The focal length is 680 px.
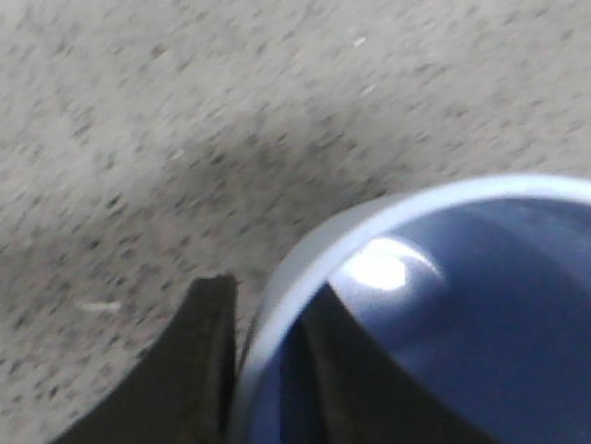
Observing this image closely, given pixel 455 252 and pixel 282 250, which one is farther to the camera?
pixel 282 250

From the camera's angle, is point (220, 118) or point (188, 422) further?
point (220, 118)

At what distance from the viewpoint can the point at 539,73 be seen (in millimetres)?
226

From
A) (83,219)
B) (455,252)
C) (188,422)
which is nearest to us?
(188,422)

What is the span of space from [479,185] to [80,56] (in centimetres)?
13.7

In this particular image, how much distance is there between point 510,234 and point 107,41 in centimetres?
12.7

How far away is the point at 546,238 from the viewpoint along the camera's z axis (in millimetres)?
143

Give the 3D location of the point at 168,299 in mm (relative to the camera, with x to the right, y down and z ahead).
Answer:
(-36, 22, 198)

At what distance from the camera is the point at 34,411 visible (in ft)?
0.620

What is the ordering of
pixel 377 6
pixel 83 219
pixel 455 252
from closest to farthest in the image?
pixel 455 252
pixel 83 219
pixel 377 6

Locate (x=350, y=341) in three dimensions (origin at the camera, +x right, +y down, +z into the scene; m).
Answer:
(0.008, 0.017, 0.099)

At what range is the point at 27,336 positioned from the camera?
0.624 ft

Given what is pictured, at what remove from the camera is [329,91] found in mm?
213

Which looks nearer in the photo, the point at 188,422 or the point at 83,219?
the point at 188,422

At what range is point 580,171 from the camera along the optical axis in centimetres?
22.5

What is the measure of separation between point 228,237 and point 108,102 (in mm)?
54

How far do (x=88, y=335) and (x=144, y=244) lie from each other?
29 mm

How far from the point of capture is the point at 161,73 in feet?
0.666

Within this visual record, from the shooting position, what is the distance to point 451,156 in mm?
218

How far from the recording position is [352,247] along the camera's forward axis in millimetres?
103

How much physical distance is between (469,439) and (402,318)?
11.3 cm

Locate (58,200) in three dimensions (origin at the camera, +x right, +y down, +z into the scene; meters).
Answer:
(-0.068, -0.006, 0.194)

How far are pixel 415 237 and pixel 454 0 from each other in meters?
0.089
